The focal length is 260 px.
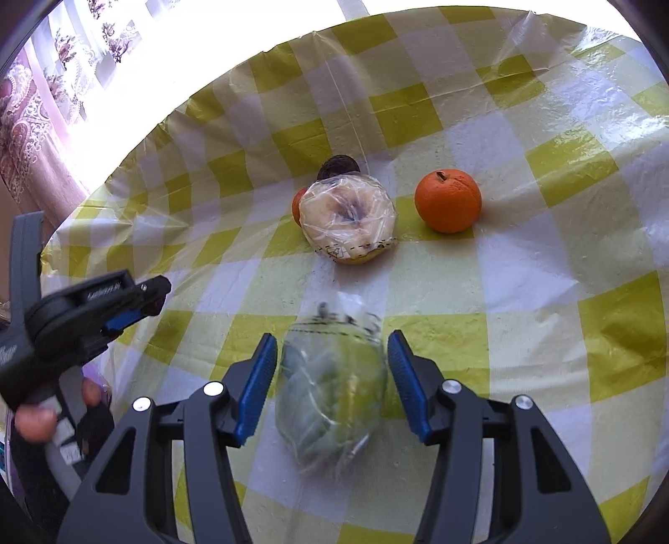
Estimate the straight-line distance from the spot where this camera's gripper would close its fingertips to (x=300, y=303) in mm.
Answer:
50

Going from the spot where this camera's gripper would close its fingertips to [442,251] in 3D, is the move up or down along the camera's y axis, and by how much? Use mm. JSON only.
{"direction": "up", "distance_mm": 52}

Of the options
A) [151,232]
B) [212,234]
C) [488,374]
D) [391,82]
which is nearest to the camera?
[488,374]

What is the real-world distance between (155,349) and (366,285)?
20.7 centimetres

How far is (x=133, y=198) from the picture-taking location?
347mm

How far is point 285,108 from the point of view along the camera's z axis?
229 mm

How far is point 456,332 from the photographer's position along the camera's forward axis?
0.12 metres

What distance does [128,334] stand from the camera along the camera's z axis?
237mm

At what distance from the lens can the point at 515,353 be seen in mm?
97

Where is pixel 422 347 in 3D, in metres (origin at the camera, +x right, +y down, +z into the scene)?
(0.044, 0.036, 0.120)

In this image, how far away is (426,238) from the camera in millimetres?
164

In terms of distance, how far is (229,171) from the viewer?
28.8 centimetres

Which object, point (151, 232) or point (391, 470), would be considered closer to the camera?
point (391, 470)

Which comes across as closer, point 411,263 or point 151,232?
point 411,263

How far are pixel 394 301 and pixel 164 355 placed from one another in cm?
20.0

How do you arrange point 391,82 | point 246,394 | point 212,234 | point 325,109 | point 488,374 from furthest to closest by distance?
point 212,234, point 325,109, point 391,82, point 488,374, point 246,394

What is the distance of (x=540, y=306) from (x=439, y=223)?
0.266 feet

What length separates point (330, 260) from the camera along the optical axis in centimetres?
18.4

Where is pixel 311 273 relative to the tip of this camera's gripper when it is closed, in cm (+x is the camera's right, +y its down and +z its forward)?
(-1.7, -3.8, 5.5)

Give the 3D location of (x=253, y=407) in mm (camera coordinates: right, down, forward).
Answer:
(-27, 44, 75)

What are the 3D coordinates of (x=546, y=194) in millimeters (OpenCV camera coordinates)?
(126, -48, 108)

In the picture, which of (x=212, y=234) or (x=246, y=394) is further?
(x=212, y=234)

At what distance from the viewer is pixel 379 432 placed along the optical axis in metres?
0.10

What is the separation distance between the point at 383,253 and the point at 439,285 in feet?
0.15

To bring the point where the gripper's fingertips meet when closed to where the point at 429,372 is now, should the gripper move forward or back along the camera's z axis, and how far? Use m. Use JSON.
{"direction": "back", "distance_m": 0.047}

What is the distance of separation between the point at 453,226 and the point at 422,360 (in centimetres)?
9.7

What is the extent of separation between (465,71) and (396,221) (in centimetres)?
17.4
